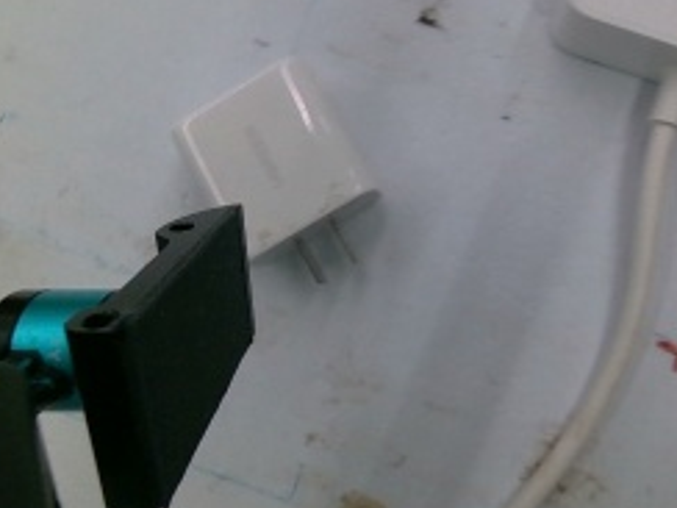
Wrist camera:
[request] Is there a charger plug in this image? Return a boolean.
[reply] True
[request] From the camera, how far is the surface at (498, 340)?
[reply] 193 millimetres
